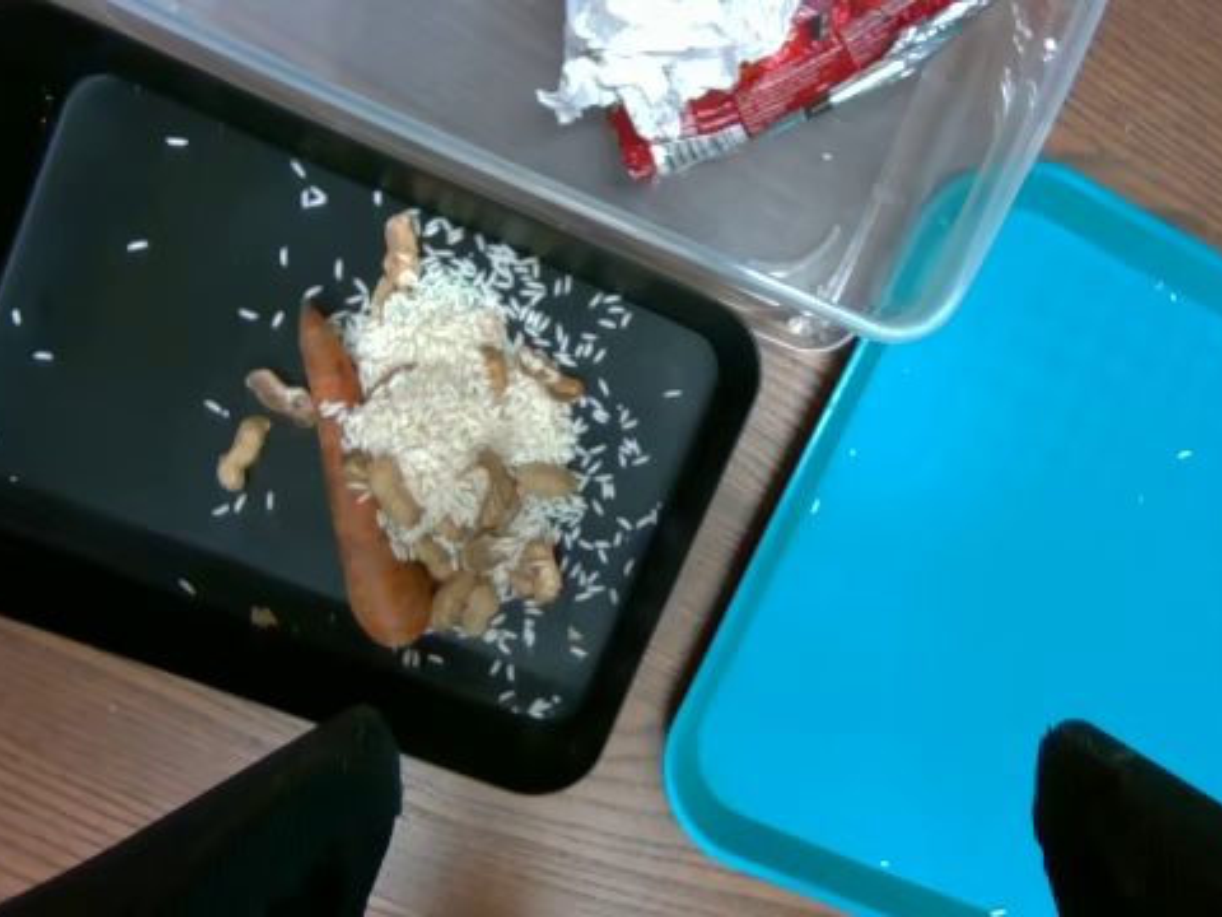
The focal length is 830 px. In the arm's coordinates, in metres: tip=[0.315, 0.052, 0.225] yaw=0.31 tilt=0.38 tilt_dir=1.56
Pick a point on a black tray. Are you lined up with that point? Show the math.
Black tray: at (59, 548)
Where the gripper would land: (644, 489)
Gap right in the picture ~ -0.215 m
Gap up in the picture ~ -0.021 m
Picture right, in the arm's axes = (cos(yaw), sin(yaw)) = (cos(0.31), sin(0.31)) = (0.952, 0.305)
Picture up, in the arm's axes = (-sin(yaw), cos(yaw)) = (-0.305, 0.952)
Move = gap right * picture right + gap up * picture up = -0.215 * (0.952, 0.305) + (-0.021) * (-0.305, 0.952) = (-0.198, -0.086) m
Target = tip + move = (0.315, 0.052) + (-0.198, -0.086) = (0.117, -0.034) m
Length of the move = sqrt((-0.198)**2 + (-0.086)**2) = 0.216 m
Lined up (within 0.02 m)? 0.216 >= 0.02, so no
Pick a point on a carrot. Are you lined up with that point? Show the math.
Carrot: at (388, 584)
Where the gripper would land: (644, 489)
Gap right in the picture ~ -0.091 m
Gap up in the picture ~ -0.031 m
Picture right, in the arm's axes = (cos(yaw), sin(yaw)) = (cos(0.31), sin(0.31)) = (0.952, 0.305)
Picture up, in the arm's axes = (-sin(yaw), cos(yaw)) = (-0.305, 0.952)
Move = gap right * picture right + gap up * picture up = -0.091 * (0.952, 0.305) + (-0.031) * (-0.305, 0.952) = (-0.077, -0.057) m
Target = tip + move = (0.315, 0.052) + (-0.077, -0.057) = (0.238, -0.005) m
Length of the move = sqrt((-0.077)**2 + (-0.057)**2) = 0.096 m
Lined up (within 0.02 m)? 0.096 >= 0.02, so no
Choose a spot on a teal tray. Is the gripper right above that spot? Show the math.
Teal tray: at (1157, 518)
Where the gripper would land: (644, 489)
Gap right in the picture ~ 0.215 m
Gap up in the picture ~ -0.013 m
Picture right, in the arm's axes = (cos(yaw), sin(yaw)) = (cos(0.31), sin(0.31)) = (0.952, 0.305)
Picture up, in the arm's axes = (-sin(yaw), cos(yaw)) = (-0.305, 0.952)
Move = gap right * picture right + gap up * picture up = 0.215 * (0.952, 0.305) + (-0.013) * (-0.305, 0.952) = (0.209, 0.053) m
Target = tip + move = (0.315, 0.052) + (0.209, 0.053) = (0.524, 0.105) m
Length of the move = sqrt(0.209**2 + 0.053**2) = 0.216 m
Lined up (within 0.02 m)? 0.216 >= 0.02, so no
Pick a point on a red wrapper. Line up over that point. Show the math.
Red wrapper: at (800, 64)
Where the gripper would land: (644, 489)
Gap right in the picture ~ 0.052 m
Gap up in the picture ~ 0.150 m
Picture right, in the arm's axes = (cos(yaw), sin(yaw)) = (cos(0.31), sin(0.31)) = (0.952, 0.305)
Picture up, in the arm's axes = (-sin(yaw), cos(yaw)) = (-0.305, 0.952)
Move = gap right * picture right + gap up * picture up = 0.052 * (0.952, 0.305) + 0.150 * (-0.305, 0.952) = (0.004, 0.159) m
Target = tip + move = (0.315, 0.052) + (0.004, 0.159) = (0.319, 0.211) m
Length of the move = sqrt(0.004**2 + 0.159**2) = 0.159 m
Lined up before moving (within 0.02 m)? 0.159 >= 0.02, so no
